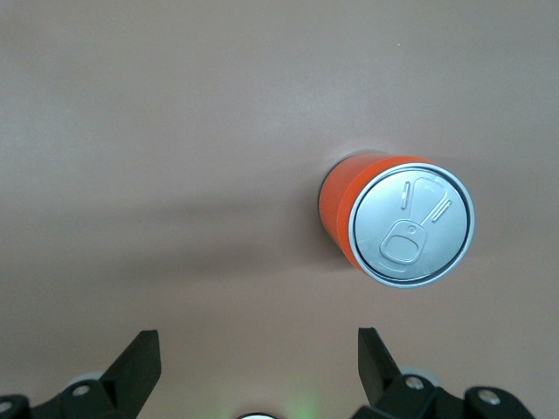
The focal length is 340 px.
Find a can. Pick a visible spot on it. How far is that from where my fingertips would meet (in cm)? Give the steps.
Where the fingertips would meet: pixel (259, 333), depth ≈ 16.4 cm
Can: pixel (396, 213), depth ≈ 44.2 cm
Ahead = object depth - fingertip depth = 44.2 - 16.4 = 27.8 cm
Right of the fingertips ≈ 16.2 cm
Down from the fingertips ≈ -5.6 cm
Distance = sqrt(ahead^2 + right^2 + down^2) = sqrt(27.8^2 + 16.2^2 + (-5.6)^2) = 32.7 cm
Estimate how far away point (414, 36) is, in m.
0.571
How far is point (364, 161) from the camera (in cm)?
51.1
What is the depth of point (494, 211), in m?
0.633
